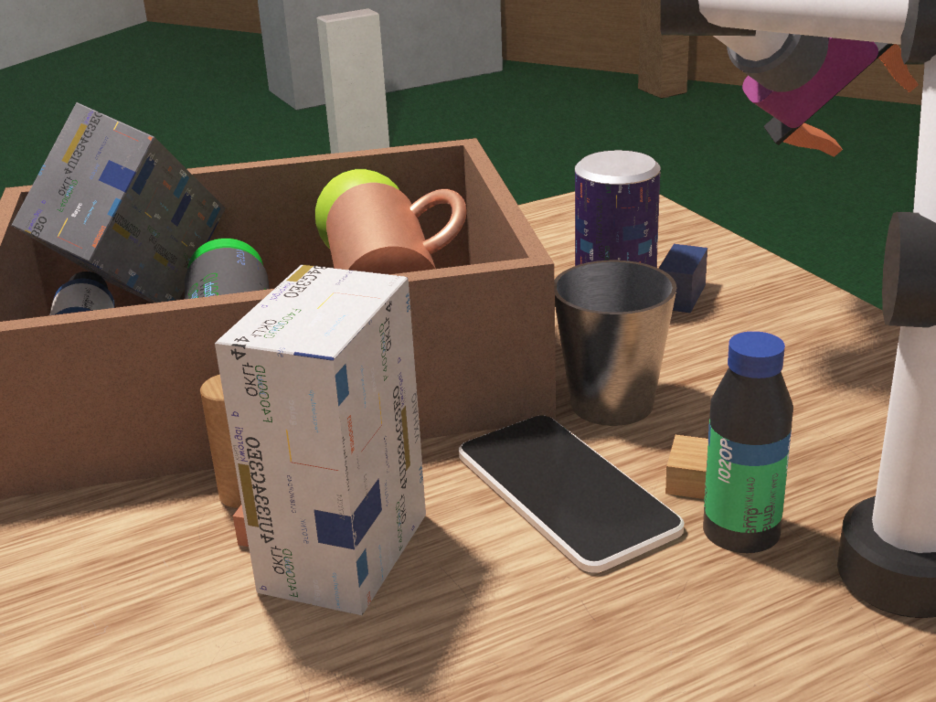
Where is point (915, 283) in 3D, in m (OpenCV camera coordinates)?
(0.209, -0.031, 0.557)

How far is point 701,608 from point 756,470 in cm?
8.2

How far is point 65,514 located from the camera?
2.490ft

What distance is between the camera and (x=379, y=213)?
0.818 m

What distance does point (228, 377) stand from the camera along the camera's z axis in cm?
61.2

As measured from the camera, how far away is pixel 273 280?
1.008 metres

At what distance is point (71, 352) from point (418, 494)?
232 mm

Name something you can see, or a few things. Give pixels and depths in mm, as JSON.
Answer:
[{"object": "box", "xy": [325, 434], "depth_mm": 607}, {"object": "phone", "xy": [571, 494], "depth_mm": 740}]

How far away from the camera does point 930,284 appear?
0.556 meters

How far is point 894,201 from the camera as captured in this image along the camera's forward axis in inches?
107.17

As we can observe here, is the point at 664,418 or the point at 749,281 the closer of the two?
the point at 664,418

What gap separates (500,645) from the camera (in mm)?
637

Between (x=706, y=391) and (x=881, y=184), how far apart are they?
85.20 inches

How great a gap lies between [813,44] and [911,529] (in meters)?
0.364

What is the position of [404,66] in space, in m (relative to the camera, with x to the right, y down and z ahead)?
(-0.194, -0.868, 3.633)

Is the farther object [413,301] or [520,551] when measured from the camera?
[413,301]

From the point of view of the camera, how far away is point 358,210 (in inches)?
32.59

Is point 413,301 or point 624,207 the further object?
point 624,207
